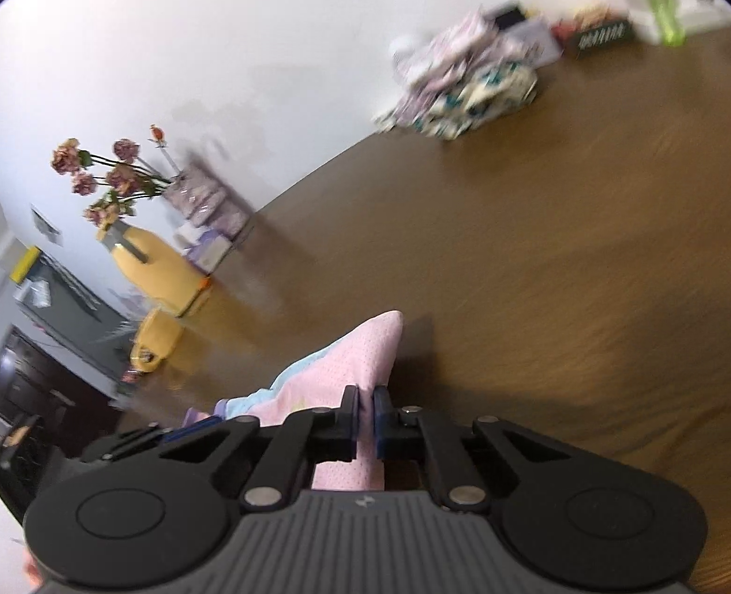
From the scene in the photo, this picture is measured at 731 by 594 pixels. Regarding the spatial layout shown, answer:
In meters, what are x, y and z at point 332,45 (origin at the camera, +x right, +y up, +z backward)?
(-0.059, 0.449, -0.507)

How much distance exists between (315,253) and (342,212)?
72 millimetres

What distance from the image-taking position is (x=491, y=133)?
0.33 meters

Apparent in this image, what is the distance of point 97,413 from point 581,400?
15.352 feet

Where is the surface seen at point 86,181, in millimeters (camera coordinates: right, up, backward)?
(-719, 306, -655)

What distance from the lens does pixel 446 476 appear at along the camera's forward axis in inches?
2.33

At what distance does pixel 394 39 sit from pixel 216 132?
499 mm

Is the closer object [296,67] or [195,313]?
[296,67]

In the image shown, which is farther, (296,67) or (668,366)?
(296,67)

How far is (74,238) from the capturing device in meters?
1.66

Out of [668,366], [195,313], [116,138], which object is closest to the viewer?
[668,366]

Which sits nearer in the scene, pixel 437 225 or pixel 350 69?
pixel 437 225

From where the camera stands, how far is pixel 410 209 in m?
0.34

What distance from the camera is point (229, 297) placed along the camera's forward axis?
0.58 meters

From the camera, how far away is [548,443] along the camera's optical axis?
72 mm

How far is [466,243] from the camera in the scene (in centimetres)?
24.8

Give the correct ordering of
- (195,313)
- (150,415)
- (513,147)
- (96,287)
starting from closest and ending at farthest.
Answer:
(513,147)
(150,415)
(195,313)
(96,287)

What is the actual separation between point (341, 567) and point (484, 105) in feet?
1.32

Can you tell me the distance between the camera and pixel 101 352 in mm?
2397

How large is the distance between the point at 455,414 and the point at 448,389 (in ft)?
0.05

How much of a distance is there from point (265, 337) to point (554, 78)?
0.46 meters

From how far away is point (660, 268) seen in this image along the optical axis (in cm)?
13.0

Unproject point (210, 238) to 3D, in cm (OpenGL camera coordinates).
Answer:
(-39.9, 15.4, -83.5)
